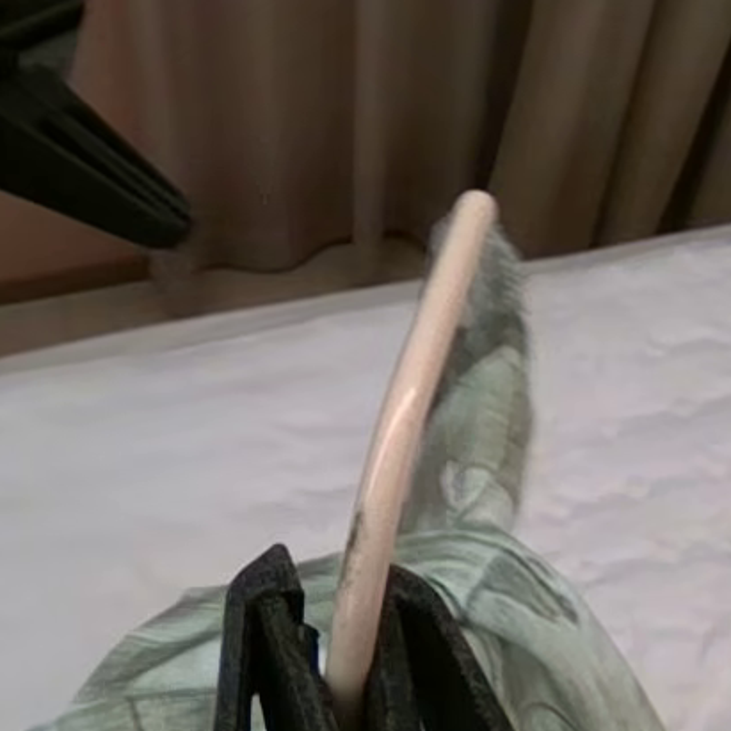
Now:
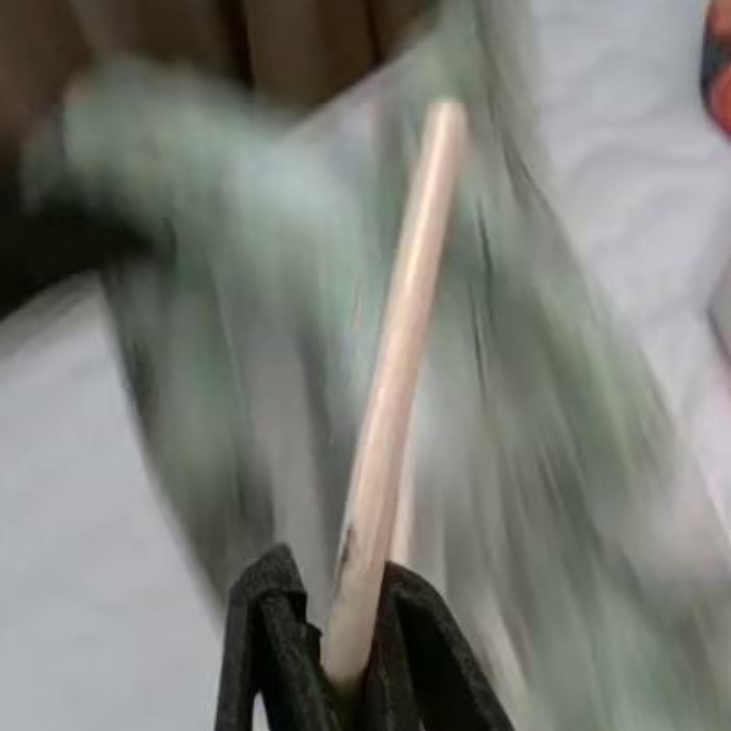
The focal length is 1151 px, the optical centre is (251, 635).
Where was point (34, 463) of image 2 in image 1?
[152, 445]
